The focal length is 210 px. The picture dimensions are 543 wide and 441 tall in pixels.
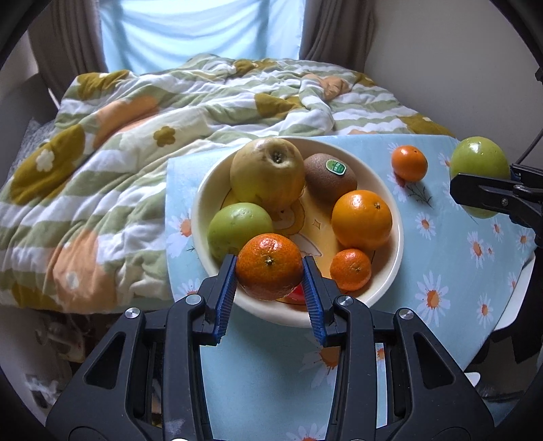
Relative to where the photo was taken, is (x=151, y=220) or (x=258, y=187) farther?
(x=151, y=220)

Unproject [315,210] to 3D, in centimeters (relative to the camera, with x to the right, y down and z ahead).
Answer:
(4.7, 0.3, 21.4)

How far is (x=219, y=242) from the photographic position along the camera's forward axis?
0.15 metres

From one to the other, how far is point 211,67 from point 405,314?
1102 mm

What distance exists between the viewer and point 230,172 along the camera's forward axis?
18.6cm

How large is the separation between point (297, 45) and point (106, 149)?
1.39 meters

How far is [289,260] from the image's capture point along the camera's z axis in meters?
0.10

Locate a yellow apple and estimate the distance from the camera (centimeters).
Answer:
(267, 173), 16.7 centimeters

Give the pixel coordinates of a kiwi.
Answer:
(331, 176)

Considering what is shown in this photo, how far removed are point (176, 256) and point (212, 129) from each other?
480mm

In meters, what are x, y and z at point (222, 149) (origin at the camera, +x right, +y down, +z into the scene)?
(-0.065, -0.080, 0.277)

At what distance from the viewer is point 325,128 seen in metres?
0.53

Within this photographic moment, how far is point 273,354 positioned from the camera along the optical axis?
14.0cm

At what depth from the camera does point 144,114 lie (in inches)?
22.46

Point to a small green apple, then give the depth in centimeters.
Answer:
(237, 229), 14.6 centimeters

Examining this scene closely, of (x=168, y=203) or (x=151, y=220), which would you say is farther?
(x=151, y=220)

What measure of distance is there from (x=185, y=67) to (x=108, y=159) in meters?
0.70

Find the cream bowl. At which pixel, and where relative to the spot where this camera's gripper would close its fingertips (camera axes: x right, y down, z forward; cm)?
(393, 251), offset (11.4, 0.5, 3.4)

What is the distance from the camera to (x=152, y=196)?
39.3 cm

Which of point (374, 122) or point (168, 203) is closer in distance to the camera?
point (168, 203)

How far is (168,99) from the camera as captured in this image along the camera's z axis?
2.043 ft

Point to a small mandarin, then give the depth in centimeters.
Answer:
(350, 269), 14.9 centimeters
